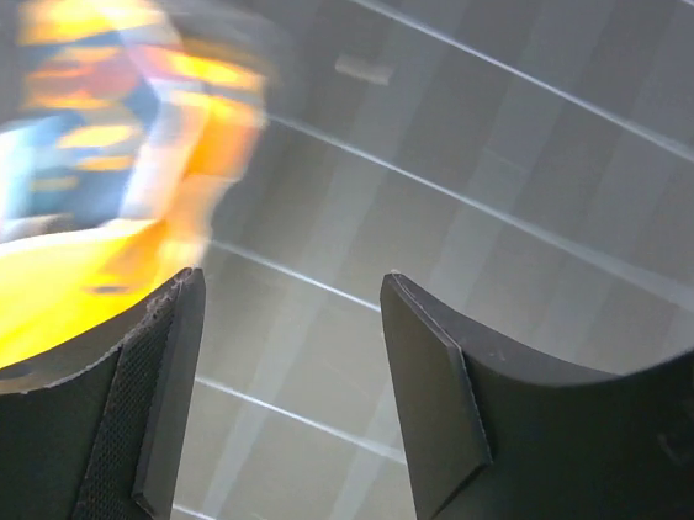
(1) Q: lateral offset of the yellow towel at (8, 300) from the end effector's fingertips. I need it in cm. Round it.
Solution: Left: 18 cm.
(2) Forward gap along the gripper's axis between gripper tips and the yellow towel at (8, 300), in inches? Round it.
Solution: 3 in.
